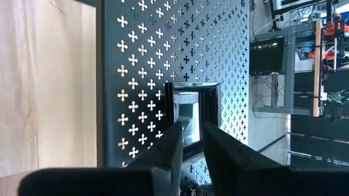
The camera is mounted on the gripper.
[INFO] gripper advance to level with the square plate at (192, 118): 1.8 inches
